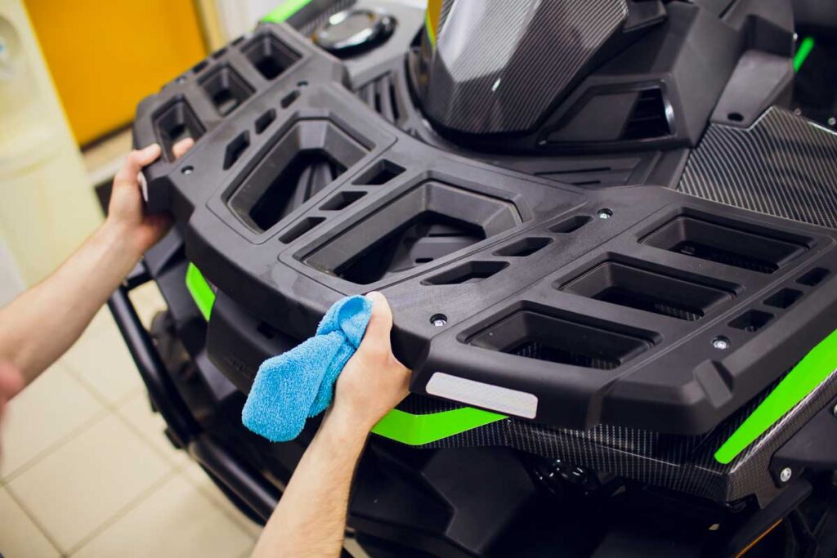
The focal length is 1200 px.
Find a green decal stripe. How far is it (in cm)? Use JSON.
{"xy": [431, 425], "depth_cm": 121.7}
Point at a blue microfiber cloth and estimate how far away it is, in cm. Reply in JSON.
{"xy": [305, 373], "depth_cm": 115.1}
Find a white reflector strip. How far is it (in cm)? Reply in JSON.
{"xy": [483, 395], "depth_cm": 111.3}
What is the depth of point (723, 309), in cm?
112.1
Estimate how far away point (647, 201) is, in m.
1.254
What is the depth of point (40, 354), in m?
1.591
